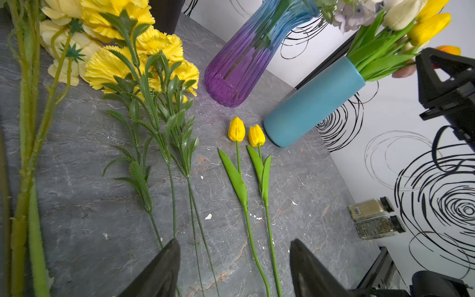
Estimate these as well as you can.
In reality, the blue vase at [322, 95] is 8.3 centimetres wide.
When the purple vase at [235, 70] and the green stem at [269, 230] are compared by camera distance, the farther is the purple vase.
